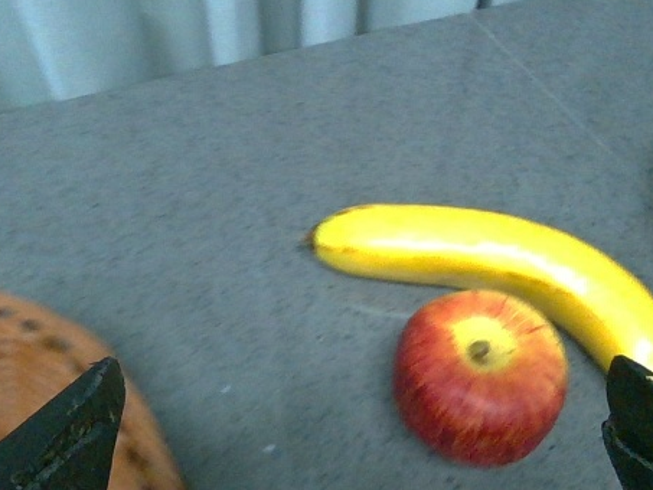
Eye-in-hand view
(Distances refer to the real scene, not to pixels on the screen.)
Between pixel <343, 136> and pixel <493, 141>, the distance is 4 in.
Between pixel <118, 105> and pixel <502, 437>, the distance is 13 in.
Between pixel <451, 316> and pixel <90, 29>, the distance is 13 in.
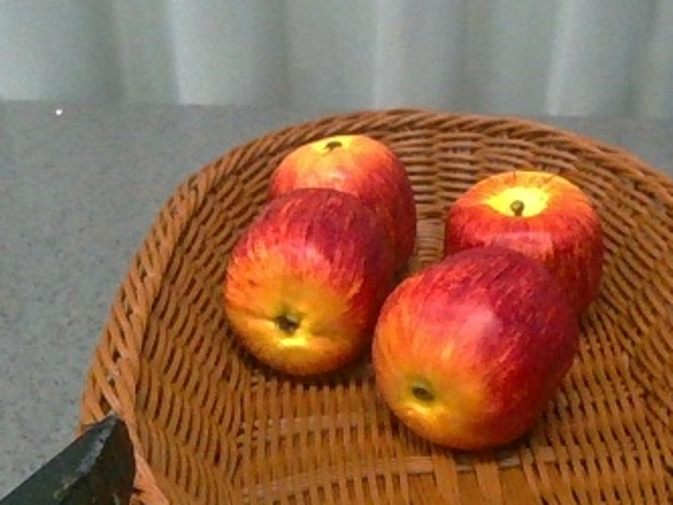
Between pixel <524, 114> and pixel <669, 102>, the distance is 5 in.
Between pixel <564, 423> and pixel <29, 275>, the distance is 11 in.
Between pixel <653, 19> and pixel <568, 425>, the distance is 18 in.
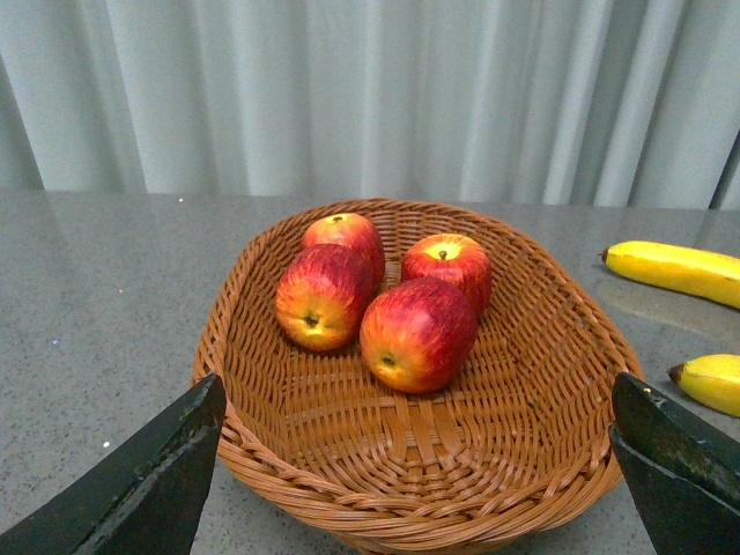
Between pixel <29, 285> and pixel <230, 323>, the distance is 11 in.
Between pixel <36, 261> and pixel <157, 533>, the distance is 20 in.
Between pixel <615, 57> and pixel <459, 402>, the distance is 21 in.
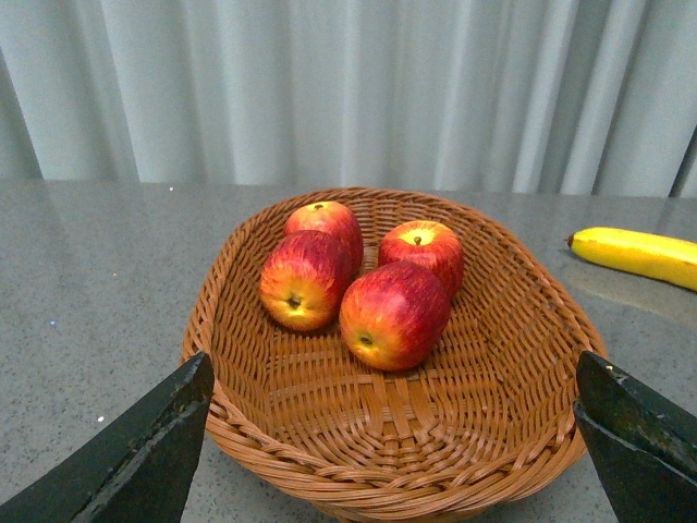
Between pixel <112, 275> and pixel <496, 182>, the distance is 21 in.
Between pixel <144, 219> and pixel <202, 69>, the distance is 10 in.
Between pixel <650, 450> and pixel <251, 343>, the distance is 10 in.
